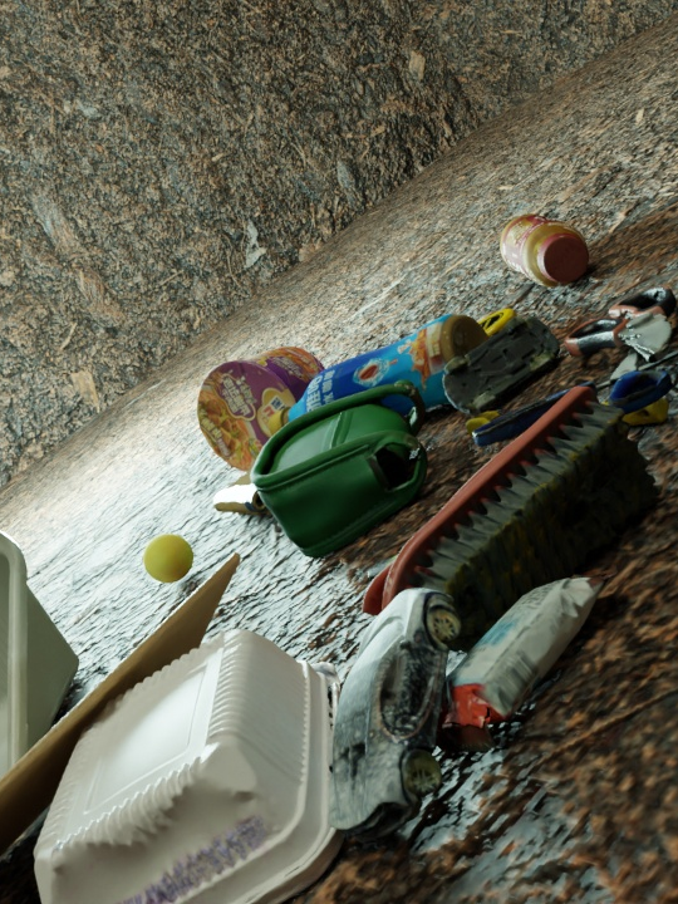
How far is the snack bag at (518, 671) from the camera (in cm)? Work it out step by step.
Edges: (579, 576), (445, 747)
True span across the line of sight ≈ 8.7 cm
Span in the image = √((579 - 445)² + (747 - 576)²) = 217 px
Focal length ≈ 1150 px
Depth = focal length × true span / span in the image = 1150 × 8.7 / 217 = 46.1 cm
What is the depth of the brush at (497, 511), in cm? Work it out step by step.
Edges: (374, 613), (606, 406)
True span across the line of sight ≈ 14.4 cm
Span in the image = √((606 - 374)² + (613 - 406)²) = 311 px
Depth = focal length × true span / span in the image = 1150 × 14.4 / 311 = 53.2 cm
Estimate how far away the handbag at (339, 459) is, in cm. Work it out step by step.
Edges: (269, 514), (424, 409)
True span across the line of sight ≈ 13.0 cm
Span in the image = √((424 - 269)² + (514 - 409)²) = 187 px
Depth = focal length × true span / span in the image = 1150 × 13.0 / 187 = 79.9 cm
